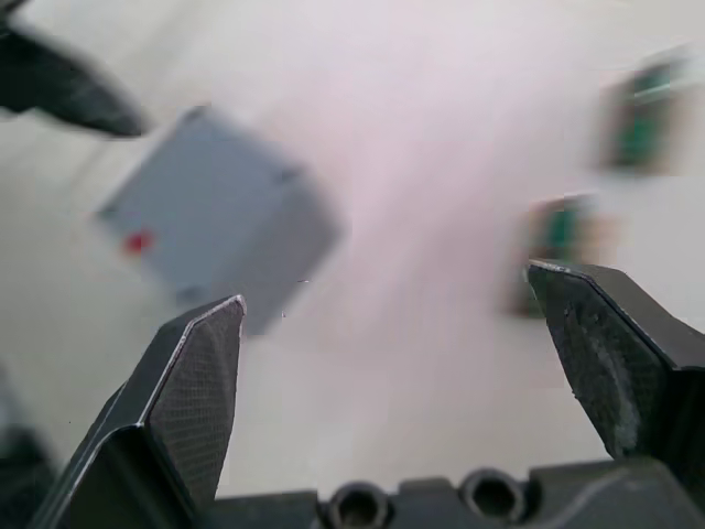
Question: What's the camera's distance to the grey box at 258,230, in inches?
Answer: 6.4 inches

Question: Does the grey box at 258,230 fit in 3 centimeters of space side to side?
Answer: nope

